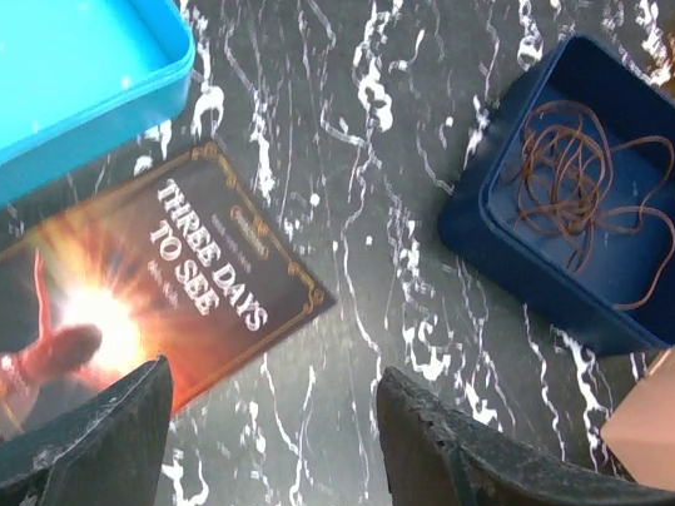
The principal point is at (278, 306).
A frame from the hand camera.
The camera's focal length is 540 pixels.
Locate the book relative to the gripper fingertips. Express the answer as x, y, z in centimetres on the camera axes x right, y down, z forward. [-7.1, -3.9, 19.2]
